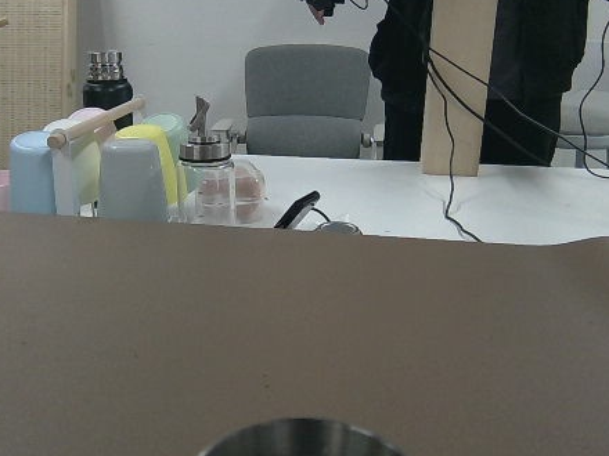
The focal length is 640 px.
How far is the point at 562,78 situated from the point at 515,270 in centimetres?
102.8

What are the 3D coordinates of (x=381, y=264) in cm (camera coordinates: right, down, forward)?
(6.0, 2.9, 51.3)

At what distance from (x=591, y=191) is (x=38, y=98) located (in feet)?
5.97

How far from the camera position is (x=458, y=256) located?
0.53 metres

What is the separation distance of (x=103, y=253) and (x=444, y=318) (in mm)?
273

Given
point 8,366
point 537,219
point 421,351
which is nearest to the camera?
point 8,366

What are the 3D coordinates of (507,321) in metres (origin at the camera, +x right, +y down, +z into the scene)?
(0.131, 0.061, 0.431)

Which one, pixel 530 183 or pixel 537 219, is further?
pixel 530 183

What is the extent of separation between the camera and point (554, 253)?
1.769 ft

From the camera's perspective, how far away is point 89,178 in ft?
2.35

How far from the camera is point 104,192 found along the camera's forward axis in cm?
63.0

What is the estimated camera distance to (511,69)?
1379mm

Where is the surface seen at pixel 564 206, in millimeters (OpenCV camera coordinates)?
(387, -32, 1002)

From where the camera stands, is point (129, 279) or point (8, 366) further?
point (129, 279)

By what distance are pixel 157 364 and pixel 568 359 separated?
239 mm

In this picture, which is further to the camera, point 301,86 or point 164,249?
point 301,86

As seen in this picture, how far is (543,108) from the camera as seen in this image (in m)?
1.43

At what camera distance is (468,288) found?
1.564 feet

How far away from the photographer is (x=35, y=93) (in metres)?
2.18

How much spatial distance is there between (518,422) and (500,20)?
117.5 cm

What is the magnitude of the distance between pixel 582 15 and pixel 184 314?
4.170 feet

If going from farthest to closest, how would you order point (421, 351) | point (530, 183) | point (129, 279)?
point (530, 183)
point (129, 279)
point (421, 351)

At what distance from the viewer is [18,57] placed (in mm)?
2162
